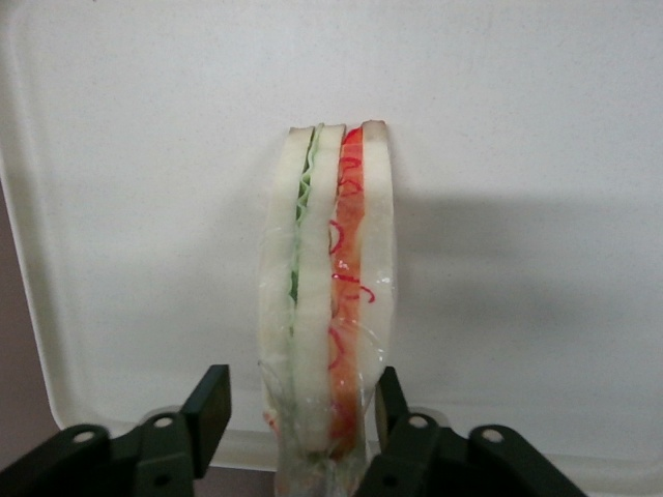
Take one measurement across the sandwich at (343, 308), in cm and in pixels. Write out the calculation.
True size ≈ 4.9 cm
Opposite edges: (257, 307), (392, 310)
Size in pixels = sqrt((392 - 257)^2 + (310 - 307)^2) = 135 px
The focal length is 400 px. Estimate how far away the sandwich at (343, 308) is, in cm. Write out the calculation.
Distance from the camera = focal length * true size / size in pixels = 400 * 4.9 / 135 = 14.5 cm
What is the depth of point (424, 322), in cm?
21.8
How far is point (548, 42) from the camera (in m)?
0.175
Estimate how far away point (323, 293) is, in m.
0.147
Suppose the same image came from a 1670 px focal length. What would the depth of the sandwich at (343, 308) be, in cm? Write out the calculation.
Distance from the camera = focal length * true size / size in pixels = 1670 * 4.9 / 135 = 60.6 cm
